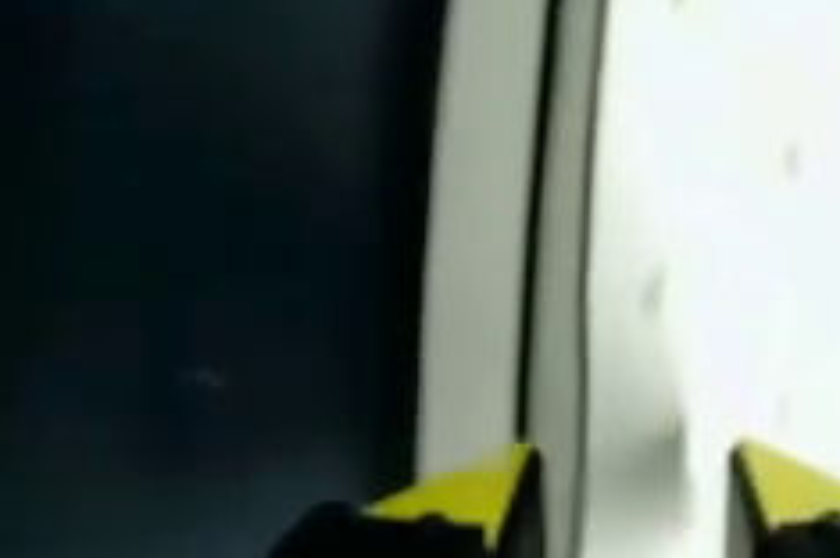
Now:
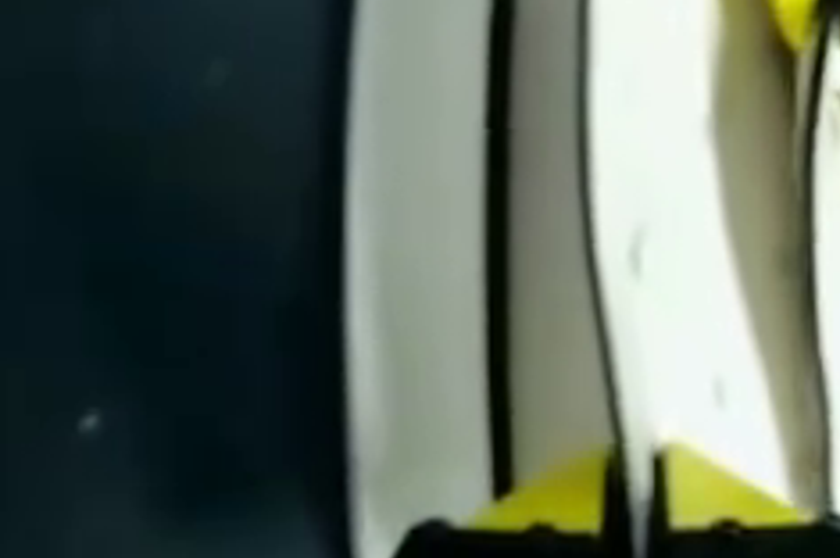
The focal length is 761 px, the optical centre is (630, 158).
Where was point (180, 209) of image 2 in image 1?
[310, 209]
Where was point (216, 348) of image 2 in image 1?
[326, 327]
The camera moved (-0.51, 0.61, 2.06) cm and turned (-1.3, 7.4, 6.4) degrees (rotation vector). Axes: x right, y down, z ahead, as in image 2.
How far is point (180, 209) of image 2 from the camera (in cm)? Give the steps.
In image 1: (310, 209)
Lens distortion: too large to triangulate
Depth ≈ 9.8 cm
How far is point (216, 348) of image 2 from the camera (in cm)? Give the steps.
In image 1: (326, 327)
Lens distortion: too large to triangulate
Depth ≈ 10.0 cm
